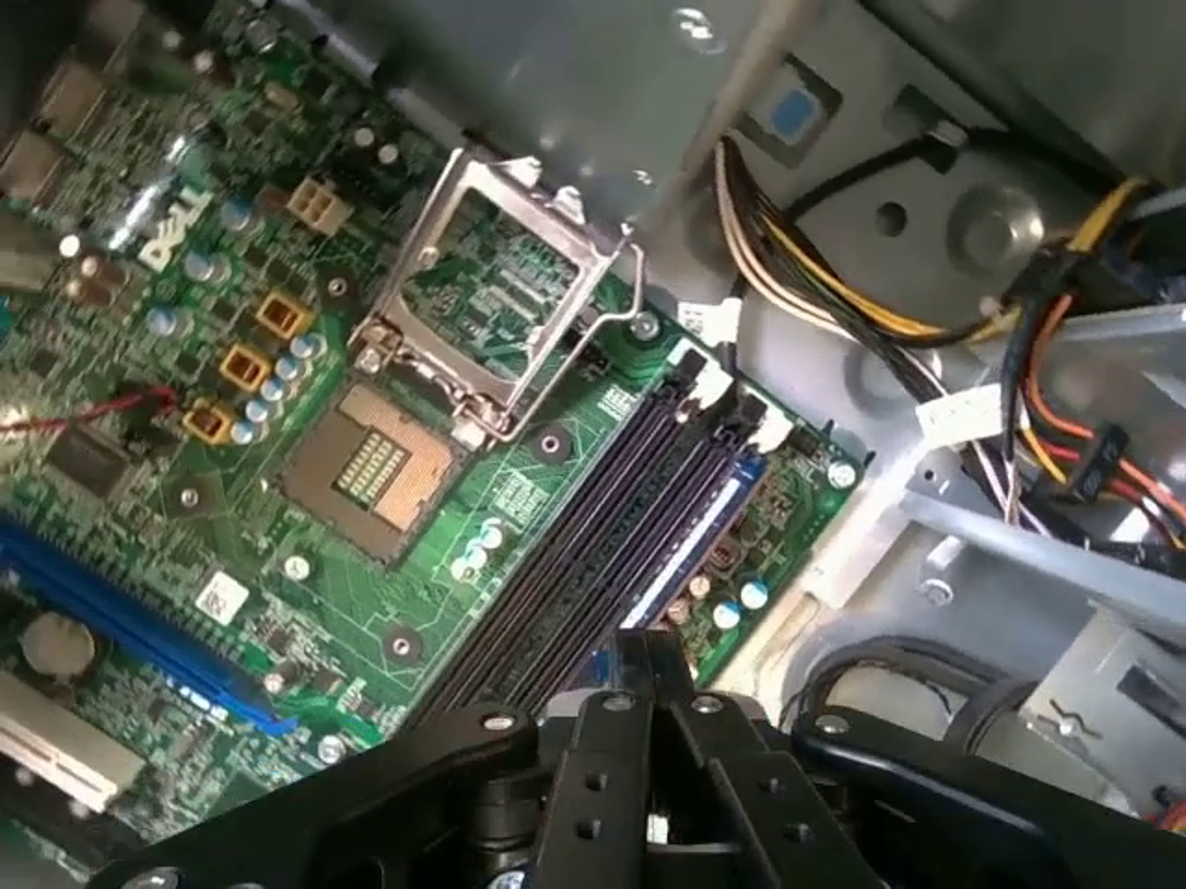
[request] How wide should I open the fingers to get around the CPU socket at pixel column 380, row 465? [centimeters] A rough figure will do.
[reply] 4 cm
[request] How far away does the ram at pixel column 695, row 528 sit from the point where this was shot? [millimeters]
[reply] 194 mm
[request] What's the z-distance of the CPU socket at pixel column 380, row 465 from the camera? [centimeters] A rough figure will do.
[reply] 21 cm
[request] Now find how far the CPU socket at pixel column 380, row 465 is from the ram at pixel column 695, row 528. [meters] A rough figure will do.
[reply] 0.09 m
